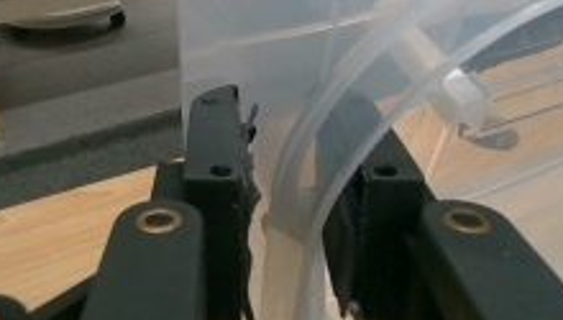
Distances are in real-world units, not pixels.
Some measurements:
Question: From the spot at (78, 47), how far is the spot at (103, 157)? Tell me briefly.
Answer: Estimated: 58.3 cm.

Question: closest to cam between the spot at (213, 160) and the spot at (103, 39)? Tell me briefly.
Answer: The spot at (213, 160) is closest.

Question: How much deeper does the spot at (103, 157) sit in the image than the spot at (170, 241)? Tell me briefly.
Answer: Roughly 133.5 cm farther from the camera.

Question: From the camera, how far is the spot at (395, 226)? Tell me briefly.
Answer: Roughly 8.3 cm from the viewpoint.

